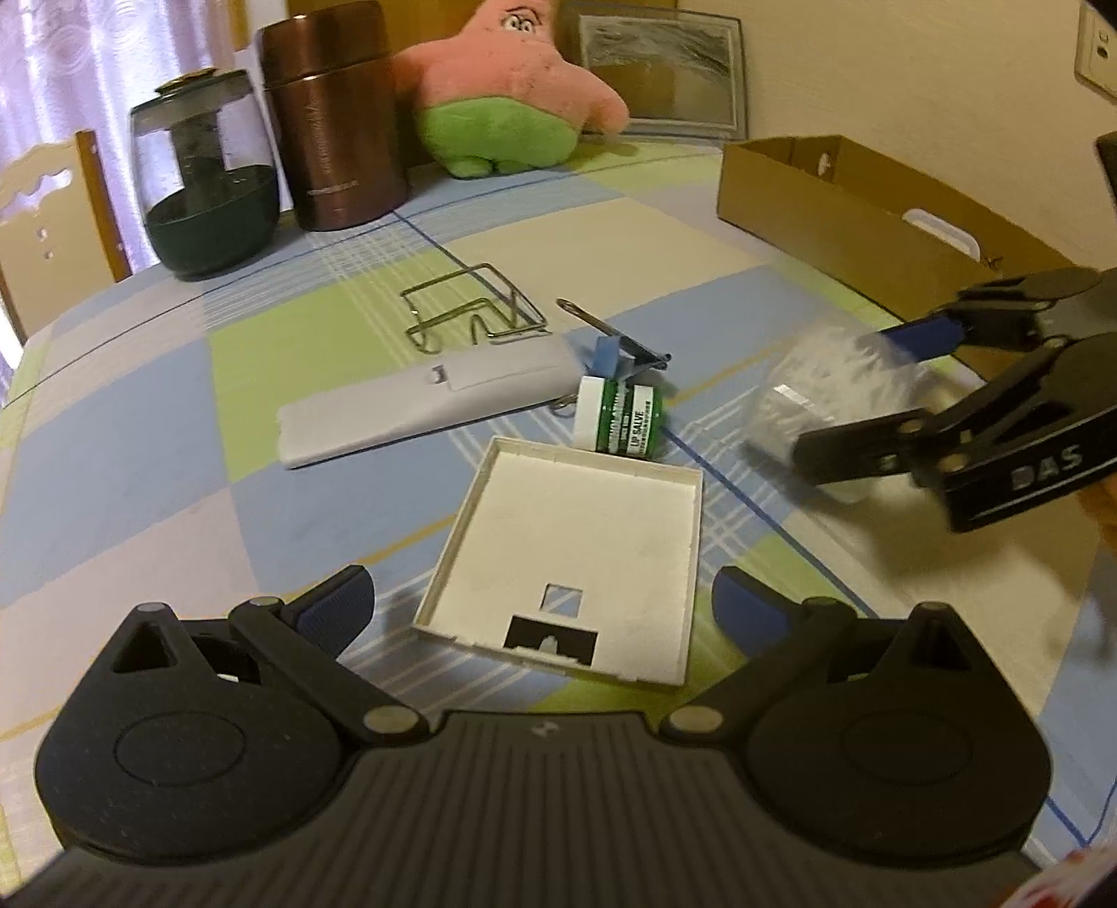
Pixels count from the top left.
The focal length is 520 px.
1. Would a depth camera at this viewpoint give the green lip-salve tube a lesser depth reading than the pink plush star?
yes
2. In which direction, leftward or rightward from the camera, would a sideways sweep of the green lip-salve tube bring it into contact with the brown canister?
leftward
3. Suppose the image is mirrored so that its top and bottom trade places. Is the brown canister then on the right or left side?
left
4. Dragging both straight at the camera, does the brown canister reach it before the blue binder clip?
no
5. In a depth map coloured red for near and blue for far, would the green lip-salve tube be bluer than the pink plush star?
no
